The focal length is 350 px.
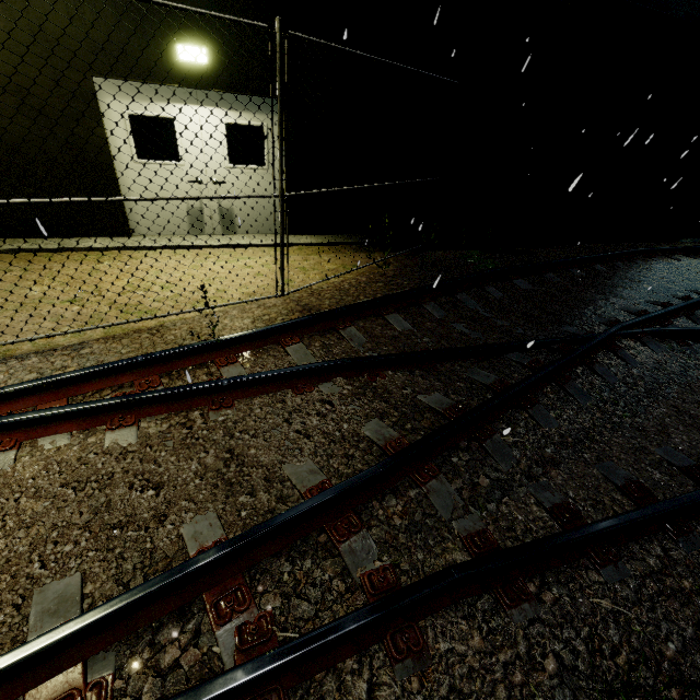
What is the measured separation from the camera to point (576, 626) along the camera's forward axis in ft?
6.61

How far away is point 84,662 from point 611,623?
282 centimetres

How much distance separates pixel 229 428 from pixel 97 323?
2.78 metres

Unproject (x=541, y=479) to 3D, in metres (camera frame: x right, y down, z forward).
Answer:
(1.56, 1.06, 2.85)

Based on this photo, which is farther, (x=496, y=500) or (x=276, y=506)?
(x=496, y=500)

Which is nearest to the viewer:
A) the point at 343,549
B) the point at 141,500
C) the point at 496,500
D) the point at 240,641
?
the point at 240,641

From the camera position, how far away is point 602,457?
3117mm

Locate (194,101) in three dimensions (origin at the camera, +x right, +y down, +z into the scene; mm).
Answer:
(-2708, -4324, 6082)

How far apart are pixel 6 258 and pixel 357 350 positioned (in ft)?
20.0

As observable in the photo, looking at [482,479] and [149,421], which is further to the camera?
[149,421]

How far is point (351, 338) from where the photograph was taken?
4.21m

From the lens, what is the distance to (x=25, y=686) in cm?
155

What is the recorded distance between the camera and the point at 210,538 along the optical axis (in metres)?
2.16

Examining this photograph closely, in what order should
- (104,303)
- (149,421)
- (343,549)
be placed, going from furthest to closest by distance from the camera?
(104,303)
(149,421)
(343,549)

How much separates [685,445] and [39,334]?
6.68 metres

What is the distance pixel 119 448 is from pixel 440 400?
9.02 feet

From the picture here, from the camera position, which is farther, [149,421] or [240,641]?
[149,421]

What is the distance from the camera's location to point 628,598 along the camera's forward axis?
2164mm

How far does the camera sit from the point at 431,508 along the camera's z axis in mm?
2500

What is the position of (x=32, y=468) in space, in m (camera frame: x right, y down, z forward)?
(-2.27, 0.85, 2.50)

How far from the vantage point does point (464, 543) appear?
91.4 inches

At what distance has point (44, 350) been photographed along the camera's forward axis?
149 inches

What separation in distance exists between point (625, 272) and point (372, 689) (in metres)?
8.80
